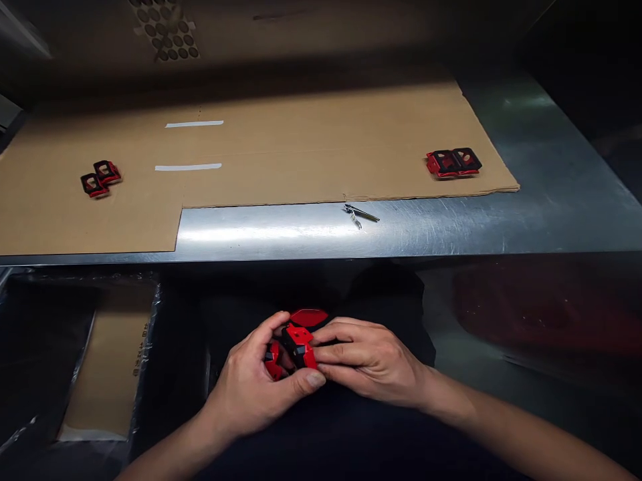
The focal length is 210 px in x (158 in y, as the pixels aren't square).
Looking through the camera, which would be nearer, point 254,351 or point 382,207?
point 254,351

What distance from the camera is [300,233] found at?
13.19 inches

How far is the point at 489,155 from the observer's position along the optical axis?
427 mm

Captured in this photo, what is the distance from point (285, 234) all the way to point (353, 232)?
10.4 centimetres

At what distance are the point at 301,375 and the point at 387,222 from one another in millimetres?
282

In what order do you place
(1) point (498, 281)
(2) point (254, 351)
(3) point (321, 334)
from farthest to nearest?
(1) point (498, 281)
(3) point (321, 334)
(2) point (254, 351)

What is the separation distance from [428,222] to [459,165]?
13.6 centimetres

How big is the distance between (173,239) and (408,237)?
0.371 meters

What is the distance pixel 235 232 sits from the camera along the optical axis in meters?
0.321

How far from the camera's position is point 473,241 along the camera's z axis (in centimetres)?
37.1

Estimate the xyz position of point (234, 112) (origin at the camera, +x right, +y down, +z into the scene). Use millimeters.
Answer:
(-183, -368, 416)

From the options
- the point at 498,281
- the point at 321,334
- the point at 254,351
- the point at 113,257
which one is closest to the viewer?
the point at 254,351

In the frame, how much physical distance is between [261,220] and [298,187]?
0.100 metres

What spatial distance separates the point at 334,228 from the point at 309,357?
0.225 metres

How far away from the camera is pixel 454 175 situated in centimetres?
39.4

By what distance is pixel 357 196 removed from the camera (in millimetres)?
370

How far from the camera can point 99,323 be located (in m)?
0.521

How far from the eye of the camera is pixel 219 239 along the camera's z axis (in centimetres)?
31.5

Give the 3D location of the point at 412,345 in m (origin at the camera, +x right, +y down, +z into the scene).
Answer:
(0.181, 0.287, 0.502)

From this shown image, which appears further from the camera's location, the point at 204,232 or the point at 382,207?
the point at 382,207

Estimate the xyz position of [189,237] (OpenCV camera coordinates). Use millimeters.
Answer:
(-214, -6, 310)

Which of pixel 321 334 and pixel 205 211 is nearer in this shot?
pixel 321 334

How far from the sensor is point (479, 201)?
0.398m
